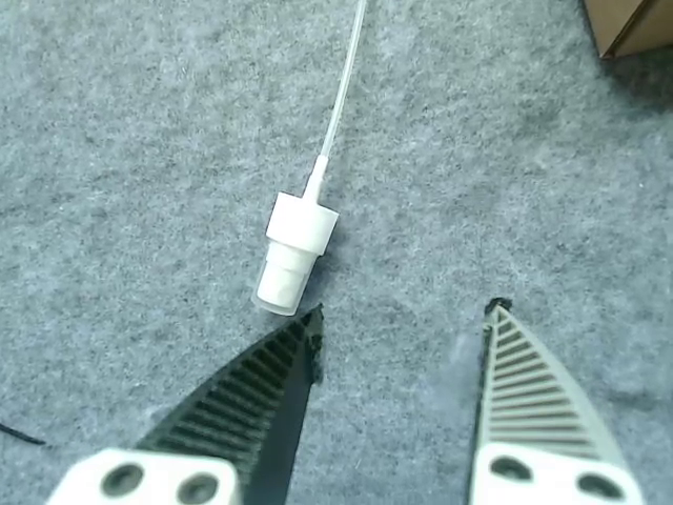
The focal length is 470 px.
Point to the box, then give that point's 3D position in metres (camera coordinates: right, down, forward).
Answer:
(631, 26), at (0.091, -0.070, 0.146)

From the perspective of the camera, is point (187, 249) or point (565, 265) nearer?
point (565, 265)

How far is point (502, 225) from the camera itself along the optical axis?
0.169m

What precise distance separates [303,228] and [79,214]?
0.103 metres

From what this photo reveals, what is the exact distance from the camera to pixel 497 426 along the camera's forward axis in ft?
0.281

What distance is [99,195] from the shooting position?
0.198m

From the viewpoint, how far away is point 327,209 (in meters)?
0.165

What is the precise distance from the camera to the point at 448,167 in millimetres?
173

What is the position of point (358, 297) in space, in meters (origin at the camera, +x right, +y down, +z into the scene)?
(0.008, 0.016, 0.174)

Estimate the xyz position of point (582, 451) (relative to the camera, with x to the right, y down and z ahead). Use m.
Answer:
(0.041, 0.033, 0.079)

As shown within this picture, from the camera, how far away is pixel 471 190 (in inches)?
6.74

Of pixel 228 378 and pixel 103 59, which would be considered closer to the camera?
pixel 228 378

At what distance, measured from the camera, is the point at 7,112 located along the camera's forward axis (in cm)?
21.0

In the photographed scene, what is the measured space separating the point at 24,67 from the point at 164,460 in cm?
20.9

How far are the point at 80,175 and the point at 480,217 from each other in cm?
16.3

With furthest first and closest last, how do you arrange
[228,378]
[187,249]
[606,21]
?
1. [187,249]
2. [606,21]
3. [228,378]

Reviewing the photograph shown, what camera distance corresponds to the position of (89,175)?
0.199 metres

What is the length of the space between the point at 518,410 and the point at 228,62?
168mm
